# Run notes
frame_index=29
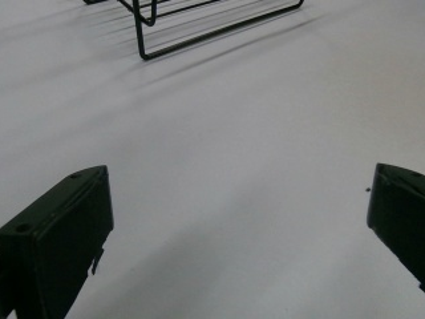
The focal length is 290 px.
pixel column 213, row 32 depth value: 27 cm
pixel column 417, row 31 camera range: 31 cm
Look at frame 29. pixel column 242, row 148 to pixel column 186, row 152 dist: 4 cm
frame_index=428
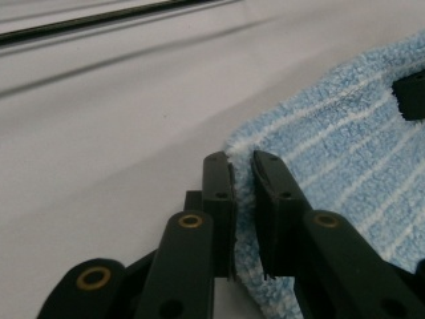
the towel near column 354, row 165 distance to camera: 12 cm
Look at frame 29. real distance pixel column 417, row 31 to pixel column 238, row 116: 25 cm
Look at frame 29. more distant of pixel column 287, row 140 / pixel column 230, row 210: Pixel column 287, row 140
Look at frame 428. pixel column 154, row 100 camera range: 14 cm
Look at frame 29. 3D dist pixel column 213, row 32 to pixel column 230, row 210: 18 cm
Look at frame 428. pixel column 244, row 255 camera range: 9 cm
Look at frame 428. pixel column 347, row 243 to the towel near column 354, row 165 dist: 7 cm
